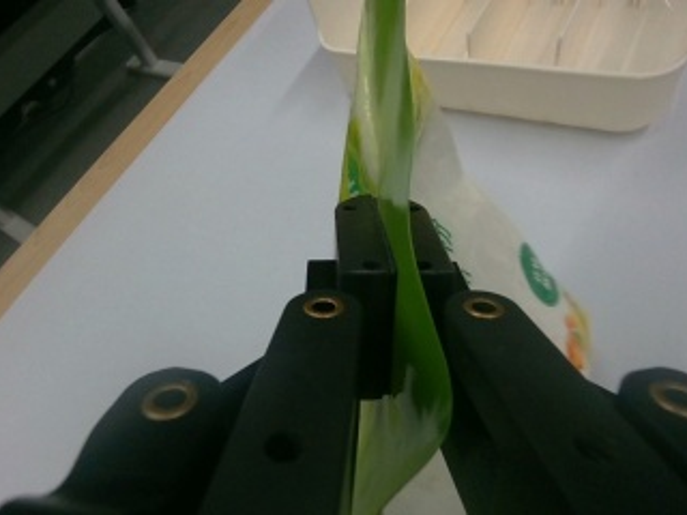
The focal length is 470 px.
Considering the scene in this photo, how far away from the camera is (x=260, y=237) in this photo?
320 millimetres

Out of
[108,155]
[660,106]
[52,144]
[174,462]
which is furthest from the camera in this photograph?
[52,144]

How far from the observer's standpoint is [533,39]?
1.095 feet

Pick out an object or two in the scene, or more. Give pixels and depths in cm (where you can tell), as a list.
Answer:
- tray [559, 91]: 26.2 cm
- bag [494, 258]

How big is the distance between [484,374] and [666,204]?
0.813ft

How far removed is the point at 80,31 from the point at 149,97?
0.940ft

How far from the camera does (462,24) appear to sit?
36.2cm

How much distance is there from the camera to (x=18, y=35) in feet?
4.651

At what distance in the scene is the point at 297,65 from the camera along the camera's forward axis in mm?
415

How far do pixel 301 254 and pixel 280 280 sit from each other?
0.86 inches

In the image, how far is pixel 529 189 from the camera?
0.913 feet

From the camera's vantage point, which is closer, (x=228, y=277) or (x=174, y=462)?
(x=174, y=462)

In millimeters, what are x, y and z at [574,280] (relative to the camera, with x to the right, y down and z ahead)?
(122, 12, 243)

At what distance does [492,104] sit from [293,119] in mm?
159

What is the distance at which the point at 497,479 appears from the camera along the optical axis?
6.1 cm

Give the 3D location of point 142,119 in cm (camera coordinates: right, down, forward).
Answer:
(-20.3, -14.0, 47.2)

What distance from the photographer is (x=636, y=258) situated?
0.786 feet

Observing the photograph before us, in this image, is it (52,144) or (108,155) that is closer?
(108,155)
